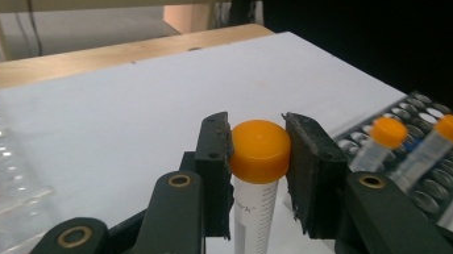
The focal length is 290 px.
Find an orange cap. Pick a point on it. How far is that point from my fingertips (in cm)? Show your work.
Where the fingertips would meet: at (251, 151), depth ≈ 11.4 cm
Orange cap: at (260, 161), depth ≈ 8.7 cm
Forward = object depth - fingertip depth = 8.7 - 11.4 = -2.7 cm
Right of the fingertips ≈ 0.0 cm
Down from the fingertips ≈ 0.1 cm
Straight-line distance = sqrt(forward^2 + right^2 + down^2) = sqrt((-2.7)^2 + 0.0^2 + 0.1^2) = 2.7 cm
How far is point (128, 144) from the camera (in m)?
0.312
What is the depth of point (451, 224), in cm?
30.9
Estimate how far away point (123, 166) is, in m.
0.287
